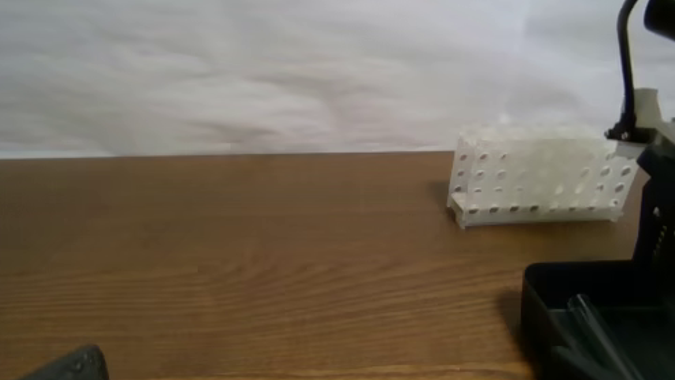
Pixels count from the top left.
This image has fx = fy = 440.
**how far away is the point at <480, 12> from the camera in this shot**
About 22.4 inches.

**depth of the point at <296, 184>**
About 21.8 inches.

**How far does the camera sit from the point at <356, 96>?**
About 23.8 inches.

